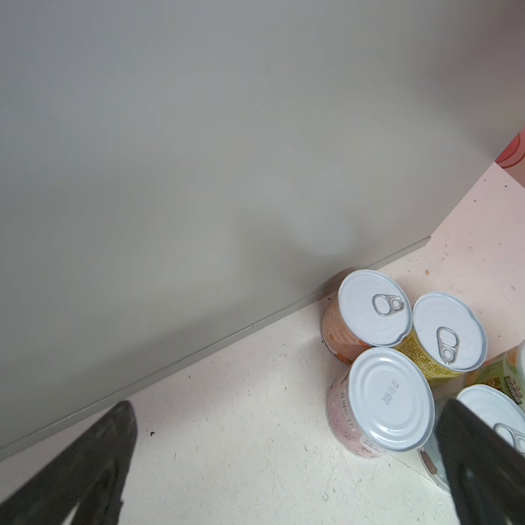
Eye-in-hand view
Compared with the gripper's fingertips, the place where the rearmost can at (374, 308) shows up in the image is higher.
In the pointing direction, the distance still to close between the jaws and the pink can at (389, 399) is 11.0 centimetres.
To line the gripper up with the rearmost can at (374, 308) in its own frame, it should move 8.8 centimetres to the right and 9.7 centimetres down.
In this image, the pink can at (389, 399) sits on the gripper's right.
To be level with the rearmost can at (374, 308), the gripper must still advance 17.8 centimetres.
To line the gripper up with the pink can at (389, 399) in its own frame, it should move 8.7 centimetres to the right and 13.2 centimetres down.
